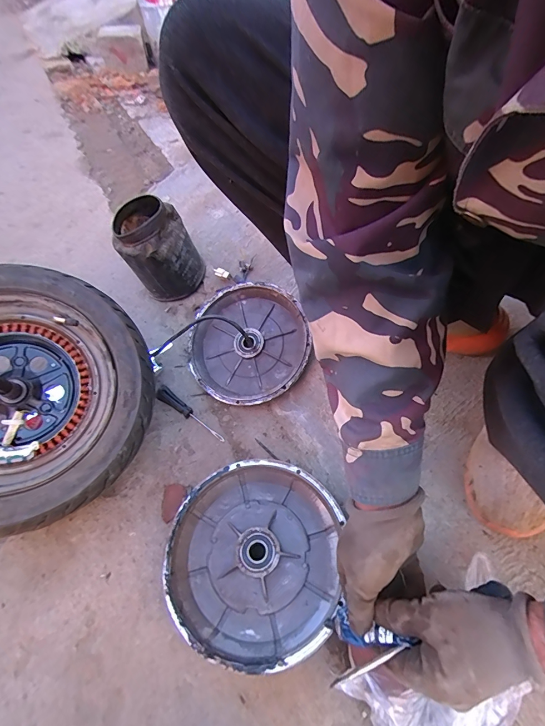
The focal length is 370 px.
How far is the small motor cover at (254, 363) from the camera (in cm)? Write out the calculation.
Edge pixels: (249, 281), (249, 406)
Actual span ≈ 21.6 cm
Span in the image = 406 − 281 = 125 px
Distance = focal length × actual span ÷ span in the image = 370 × 21.6 ÷ 125 = 63.9 cm
